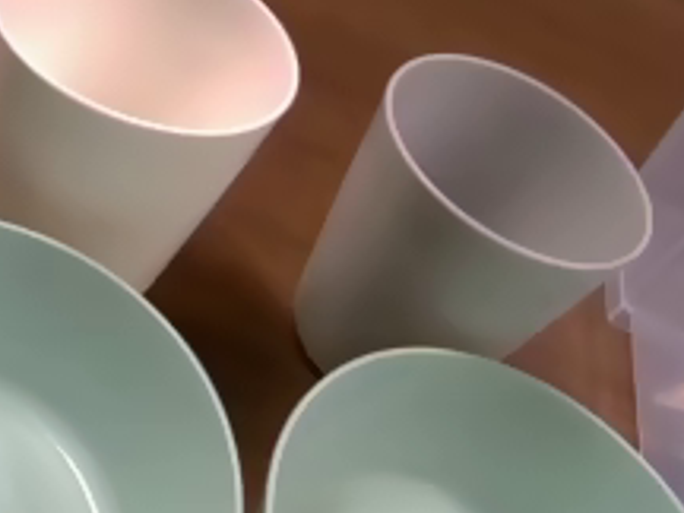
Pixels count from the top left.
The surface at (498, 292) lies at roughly 25.5 cm from the camera.
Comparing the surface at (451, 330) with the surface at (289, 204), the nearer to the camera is the surface at (451, 330).
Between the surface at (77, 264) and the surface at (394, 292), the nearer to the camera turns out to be the surface at (77, 264).
